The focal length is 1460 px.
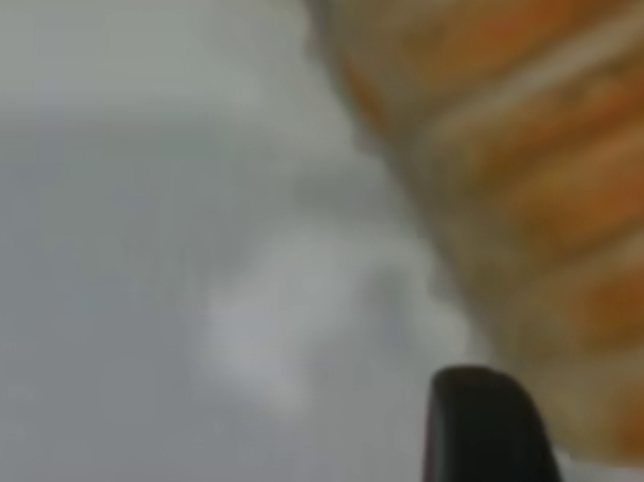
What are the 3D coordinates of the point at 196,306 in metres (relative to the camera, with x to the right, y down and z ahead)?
(-0.022, 0.011, 0.253)

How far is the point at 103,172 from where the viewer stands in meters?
0.25

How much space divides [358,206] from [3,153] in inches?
2.48

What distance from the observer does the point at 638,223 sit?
22.7 cm

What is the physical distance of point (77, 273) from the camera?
24.8 cm

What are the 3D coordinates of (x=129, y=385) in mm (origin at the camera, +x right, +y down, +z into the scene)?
(-33, 25, 249)

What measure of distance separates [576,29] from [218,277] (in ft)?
0.24

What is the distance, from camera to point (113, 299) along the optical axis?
249 mm

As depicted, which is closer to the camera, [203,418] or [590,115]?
[590,115]

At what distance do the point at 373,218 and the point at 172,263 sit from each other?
0.04 m

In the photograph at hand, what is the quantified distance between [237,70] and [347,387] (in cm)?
5.9

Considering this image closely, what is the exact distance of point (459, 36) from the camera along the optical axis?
0.23 metres

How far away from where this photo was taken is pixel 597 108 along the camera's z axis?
0.744 feet

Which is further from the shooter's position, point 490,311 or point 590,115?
point 490,311

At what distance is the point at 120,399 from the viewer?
24.9 centimetres

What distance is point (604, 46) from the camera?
0.23m

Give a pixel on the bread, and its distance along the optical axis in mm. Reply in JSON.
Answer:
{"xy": [556, 27], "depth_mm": 227}
